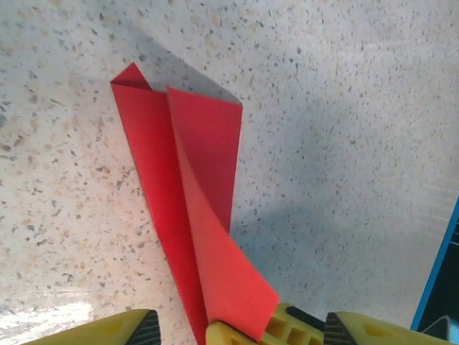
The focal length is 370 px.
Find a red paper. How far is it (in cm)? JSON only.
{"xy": [181, 133], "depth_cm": 18.1}
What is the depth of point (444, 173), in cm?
51.1
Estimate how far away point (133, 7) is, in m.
0.152
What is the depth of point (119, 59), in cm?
15.3
